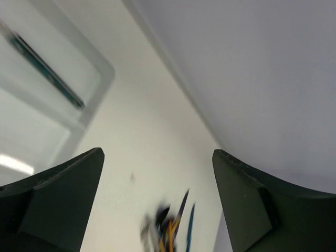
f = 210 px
> Is the dark utensil at (x=47, y=71) positioned to the left or right of the gripper in this frame?
left
> I need the approach-axis distance from the fingertips to the dark utensil at (x=47, y=71). I need it in cm. Just the number.
13.9
